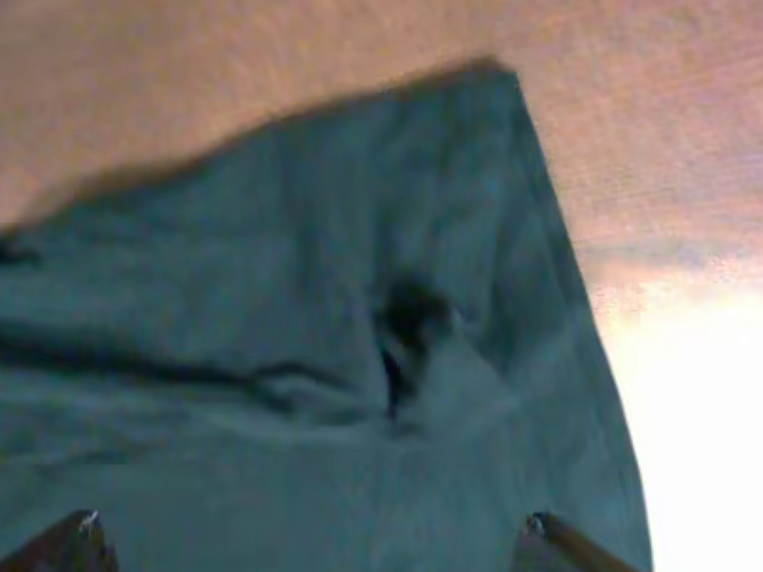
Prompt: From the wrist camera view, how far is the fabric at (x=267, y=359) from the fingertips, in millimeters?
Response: 186 millimeters

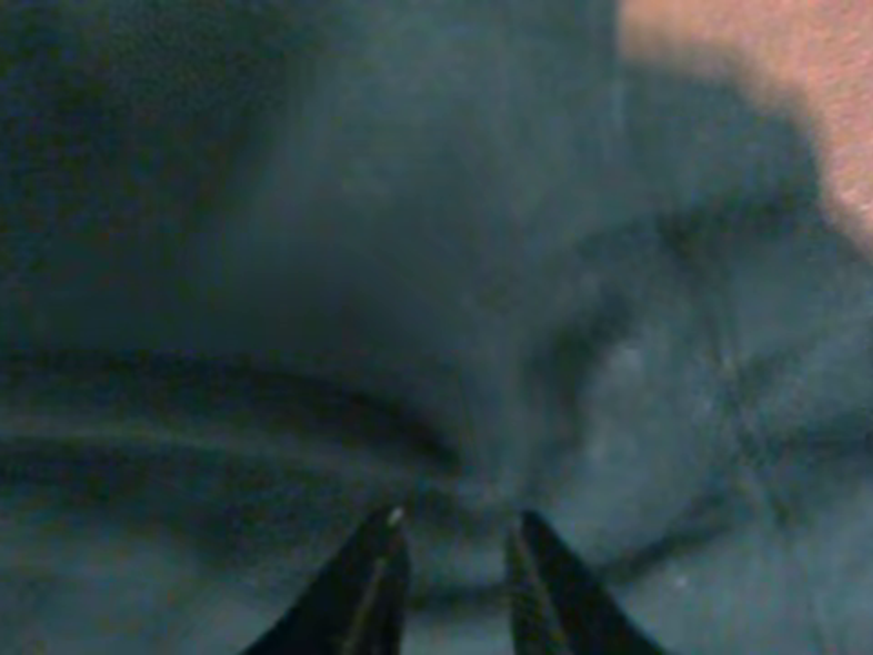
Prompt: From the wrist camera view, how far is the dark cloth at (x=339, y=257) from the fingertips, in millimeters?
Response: 70 millimeters

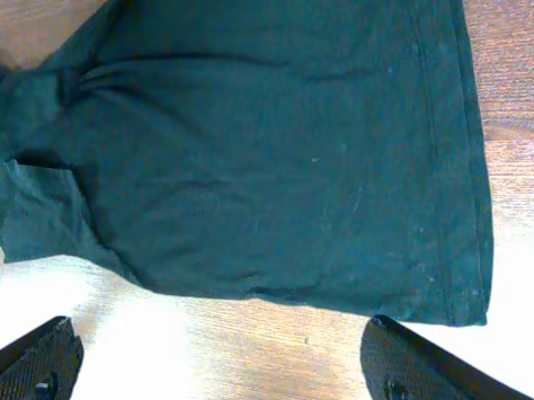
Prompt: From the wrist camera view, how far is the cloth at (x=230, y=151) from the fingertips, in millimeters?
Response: 262 millimeters

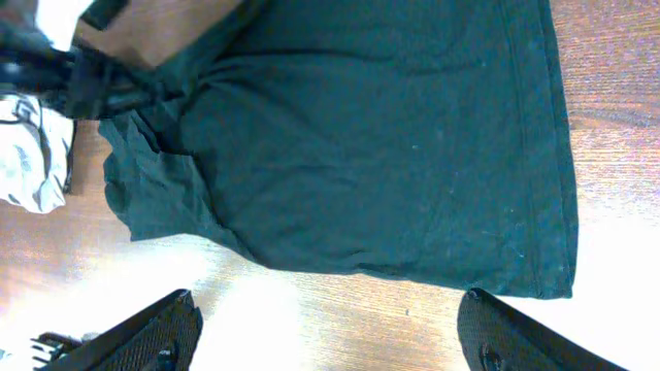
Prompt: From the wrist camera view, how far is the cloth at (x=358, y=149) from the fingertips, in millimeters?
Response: 253 millimeters

